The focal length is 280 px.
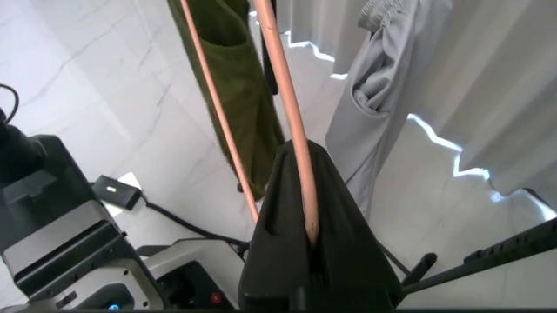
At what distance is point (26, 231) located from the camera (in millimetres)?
442

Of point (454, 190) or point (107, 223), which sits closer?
point (107, 223)

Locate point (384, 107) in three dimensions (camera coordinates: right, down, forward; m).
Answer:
(0.132, -0.058, 0.335)

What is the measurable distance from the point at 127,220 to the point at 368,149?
112.0cm

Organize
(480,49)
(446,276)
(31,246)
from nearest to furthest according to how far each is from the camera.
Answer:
(31,246) → (446,276) → (480,49)

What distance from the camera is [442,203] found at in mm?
1203

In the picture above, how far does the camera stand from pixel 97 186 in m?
1.213

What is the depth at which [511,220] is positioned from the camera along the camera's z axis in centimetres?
115.5

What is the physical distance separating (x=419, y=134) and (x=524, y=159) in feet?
1.450

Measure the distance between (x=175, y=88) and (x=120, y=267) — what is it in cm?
137.5

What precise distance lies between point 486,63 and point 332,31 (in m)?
0.816

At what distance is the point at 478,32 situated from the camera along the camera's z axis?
3.252 ft

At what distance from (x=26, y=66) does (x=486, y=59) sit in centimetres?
245.8

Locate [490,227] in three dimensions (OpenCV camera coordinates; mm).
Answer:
(897, 300, 1139)

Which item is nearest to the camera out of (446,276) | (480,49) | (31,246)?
(31,246)

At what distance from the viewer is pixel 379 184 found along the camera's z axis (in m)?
1.253

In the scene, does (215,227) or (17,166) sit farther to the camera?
(215,227)

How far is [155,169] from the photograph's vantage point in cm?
133.5

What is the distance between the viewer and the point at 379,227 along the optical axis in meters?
1.146

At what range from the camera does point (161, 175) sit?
131.7cm

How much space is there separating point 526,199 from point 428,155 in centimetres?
43.6

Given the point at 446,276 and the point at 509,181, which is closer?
the point at 446,276

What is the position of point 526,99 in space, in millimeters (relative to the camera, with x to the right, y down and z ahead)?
(855, -189, 931)
